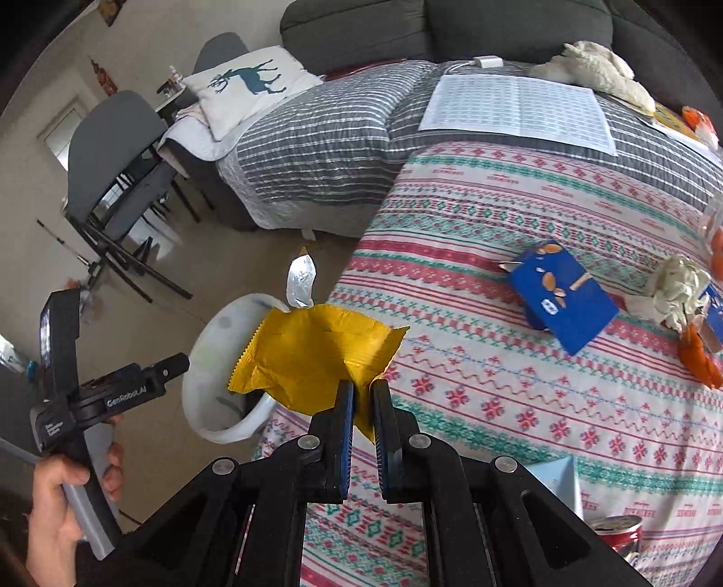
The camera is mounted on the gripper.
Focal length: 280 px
What distance is the spot at (x=496, y=435) from the camera at?
Options: 16.8 centimetres | 35.8 centimetres
=> 16.8 centimetres
What distance is the spot at (x=303, y=160) from the camera at?
Options: 35.7 centimetres | 72.1 centimetres | 50.7 centimetres
=> 50.7 centimetres
What distance is the spot at (x=335, y=127) from the camera at?
Options: 83.7 centimetres | 42.5 centimetres
=> 42.5 centimetres
What distance is the spot at (x=225, y=202) from the camera at?
Options: 54.3 centimetres | 81.9 centimetres | 123.5 centimetres | 36.0 centimetres
=> 81.9 centimetres
